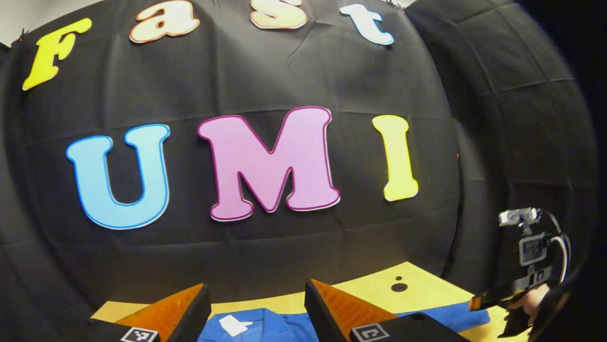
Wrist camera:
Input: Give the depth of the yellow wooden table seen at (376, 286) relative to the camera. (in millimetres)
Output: about 630 millimetres
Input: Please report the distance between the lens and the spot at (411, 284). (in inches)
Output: about 23.3 inches
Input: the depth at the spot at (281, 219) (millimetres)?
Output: about 627 millimetres
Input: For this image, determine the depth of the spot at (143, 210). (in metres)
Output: about 0.514 metres
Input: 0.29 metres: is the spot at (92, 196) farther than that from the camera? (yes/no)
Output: yes
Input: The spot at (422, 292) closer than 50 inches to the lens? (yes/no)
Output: yes
